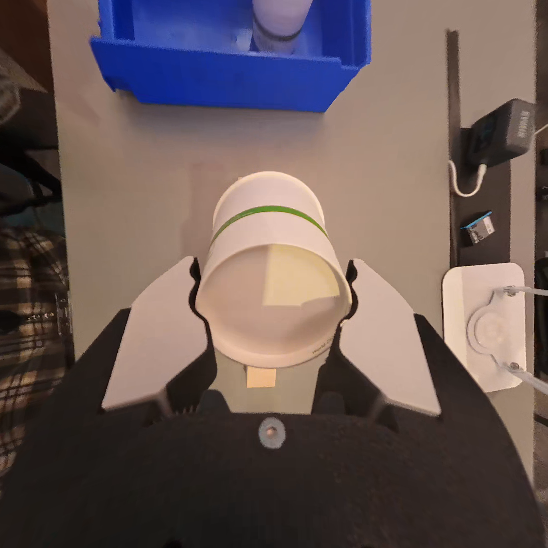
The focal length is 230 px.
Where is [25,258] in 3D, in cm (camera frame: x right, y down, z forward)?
(-39.0, -2.4, 36.1)

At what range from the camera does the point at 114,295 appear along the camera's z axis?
0.312 metres

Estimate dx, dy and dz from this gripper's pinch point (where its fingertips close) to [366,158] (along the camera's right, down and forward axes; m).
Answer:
(0.146, -0.173, 0.220)

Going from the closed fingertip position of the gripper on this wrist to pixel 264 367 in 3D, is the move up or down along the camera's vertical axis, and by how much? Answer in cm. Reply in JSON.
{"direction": "down", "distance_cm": 5.2}

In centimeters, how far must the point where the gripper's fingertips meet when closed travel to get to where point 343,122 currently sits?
32.8

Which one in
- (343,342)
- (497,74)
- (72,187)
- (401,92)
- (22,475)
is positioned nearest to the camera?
(22,475)

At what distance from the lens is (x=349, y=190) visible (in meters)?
0.361

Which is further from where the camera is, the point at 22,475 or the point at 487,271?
the point at 487,271

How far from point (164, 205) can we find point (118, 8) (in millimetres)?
223

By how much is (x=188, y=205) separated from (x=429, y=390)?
333 mm

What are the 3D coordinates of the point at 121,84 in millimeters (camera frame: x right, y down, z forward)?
(-179, -222, 269)

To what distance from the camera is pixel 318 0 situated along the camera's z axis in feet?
1.109

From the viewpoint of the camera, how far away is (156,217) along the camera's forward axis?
31.7 cm

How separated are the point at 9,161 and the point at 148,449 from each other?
0.641 meters

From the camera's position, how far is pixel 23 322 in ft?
1.105

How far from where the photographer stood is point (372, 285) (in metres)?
0.101

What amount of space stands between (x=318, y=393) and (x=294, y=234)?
34.2 cm

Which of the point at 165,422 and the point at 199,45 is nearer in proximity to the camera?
the point at 165,422

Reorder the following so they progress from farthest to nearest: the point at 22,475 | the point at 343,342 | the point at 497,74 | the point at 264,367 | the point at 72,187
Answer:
the point at 497,74
the point at 72,187
the point at 264,367
the point at 343,342
the point at 22,475

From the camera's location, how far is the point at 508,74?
0.400 meters

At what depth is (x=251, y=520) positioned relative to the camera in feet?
0.125

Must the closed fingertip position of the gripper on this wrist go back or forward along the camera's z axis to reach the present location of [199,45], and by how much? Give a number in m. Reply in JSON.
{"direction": "forward", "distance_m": 0.174}

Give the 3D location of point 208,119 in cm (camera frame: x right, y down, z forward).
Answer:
(-9.2, -21.8, 32.4)

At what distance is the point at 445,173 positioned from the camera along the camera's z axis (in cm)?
38.6

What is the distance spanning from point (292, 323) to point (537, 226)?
1.979m

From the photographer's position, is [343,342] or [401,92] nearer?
[343,342]

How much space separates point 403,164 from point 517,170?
0.741 feet
